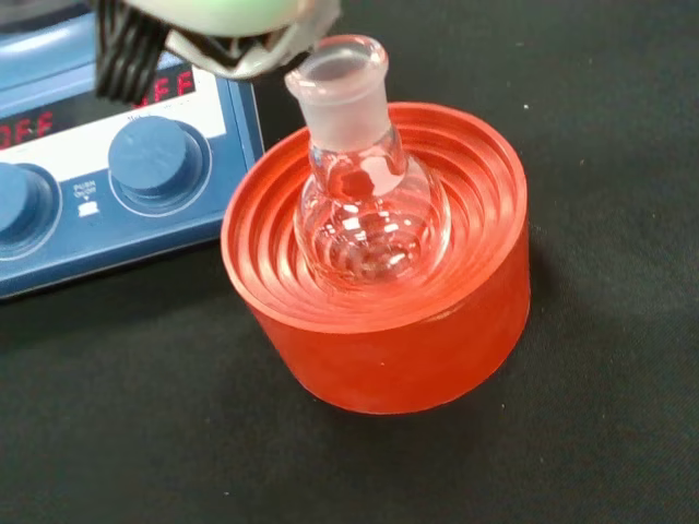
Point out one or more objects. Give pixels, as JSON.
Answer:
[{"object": "small clear round-bottom flask", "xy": [366, 197]}, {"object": "red ribbed ring stand", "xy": [382, 326]}]

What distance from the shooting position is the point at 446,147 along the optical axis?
222mm

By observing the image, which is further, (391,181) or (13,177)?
(13,177)

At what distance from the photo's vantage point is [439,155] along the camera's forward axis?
0.729 feet

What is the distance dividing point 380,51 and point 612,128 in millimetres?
137

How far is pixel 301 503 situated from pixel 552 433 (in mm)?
77

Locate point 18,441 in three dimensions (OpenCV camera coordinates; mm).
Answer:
(-118, 63, 237)

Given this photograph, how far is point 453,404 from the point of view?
21.0cm

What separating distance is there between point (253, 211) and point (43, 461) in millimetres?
113

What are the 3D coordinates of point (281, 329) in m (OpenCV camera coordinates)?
(-0.020, 0.019, 0.188)

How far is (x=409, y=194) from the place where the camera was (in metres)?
0.199

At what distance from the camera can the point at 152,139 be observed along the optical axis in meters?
0.252

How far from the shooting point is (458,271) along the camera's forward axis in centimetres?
19.4

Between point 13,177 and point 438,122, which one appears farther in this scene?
point 13,177

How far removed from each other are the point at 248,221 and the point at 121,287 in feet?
0.286

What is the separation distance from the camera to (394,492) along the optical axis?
197 millimetres

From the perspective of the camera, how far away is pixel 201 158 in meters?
0.258
